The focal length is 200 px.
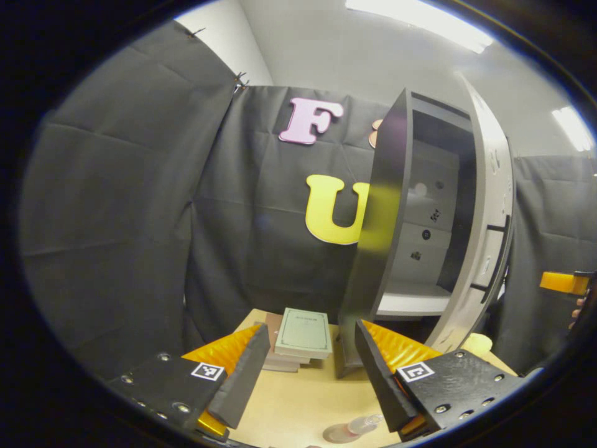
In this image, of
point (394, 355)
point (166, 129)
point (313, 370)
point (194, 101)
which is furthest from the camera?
point (194, 101)

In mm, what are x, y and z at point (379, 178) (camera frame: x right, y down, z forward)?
(246, -160, 556)

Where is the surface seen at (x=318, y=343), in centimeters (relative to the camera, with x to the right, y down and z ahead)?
(5.8, 43.4, 52.6)

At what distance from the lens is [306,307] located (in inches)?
33.80

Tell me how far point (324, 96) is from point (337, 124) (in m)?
0.248

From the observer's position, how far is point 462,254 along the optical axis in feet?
1.710

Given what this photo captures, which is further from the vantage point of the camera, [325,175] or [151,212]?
[325,175]

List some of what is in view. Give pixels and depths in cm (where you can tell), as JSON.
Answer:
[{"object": "dark cabinet", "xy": [388, 205], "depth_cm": 43.7}, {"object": "pale wooden table", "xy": [301, 398]}]

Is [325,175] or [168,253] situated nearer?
[168,253]

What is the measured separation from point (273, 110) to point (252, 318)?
1.150 meters

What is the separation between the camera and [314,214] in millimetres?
841

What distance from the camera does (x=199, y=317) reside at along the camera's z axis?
85.5 cm

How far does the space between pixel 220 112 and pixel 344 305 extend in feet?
3.781

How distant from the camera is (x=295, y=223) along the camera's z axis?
84.9cm

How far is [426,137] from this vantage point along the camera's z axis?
1.804 ft

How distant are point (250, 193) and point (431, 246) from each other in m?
0.799

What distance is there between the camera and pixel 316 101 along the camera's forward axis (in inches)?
34.93

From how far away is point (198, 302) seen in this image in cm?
84.5
